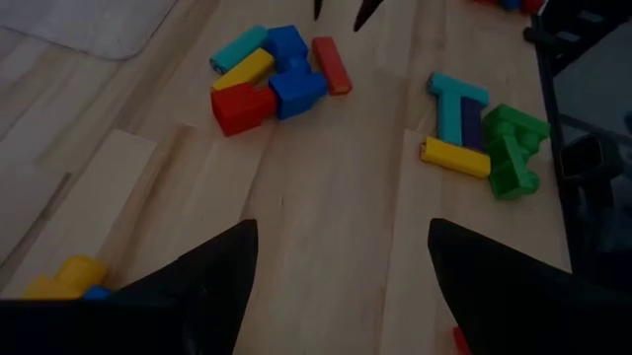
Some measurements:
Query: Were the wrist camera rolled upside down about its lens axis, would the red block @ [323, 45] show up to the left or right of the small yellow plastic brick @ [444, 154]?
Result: right
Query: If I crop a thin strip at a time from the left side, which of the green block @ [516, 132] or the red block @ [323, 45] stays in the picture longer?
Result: the green block
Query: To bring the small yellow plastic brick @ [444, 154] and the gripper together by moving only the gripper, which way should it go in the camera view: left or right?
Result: right
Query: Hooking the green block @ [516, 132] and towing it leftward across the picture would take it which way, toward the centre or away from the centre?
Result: toward the centre
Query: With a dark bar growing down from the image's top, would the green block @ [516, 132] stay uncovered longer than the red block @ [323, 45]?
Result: yes
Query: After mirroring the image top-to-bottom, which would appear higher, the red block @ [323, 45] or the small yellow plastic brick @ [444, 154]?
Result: the small yellow plastic brick
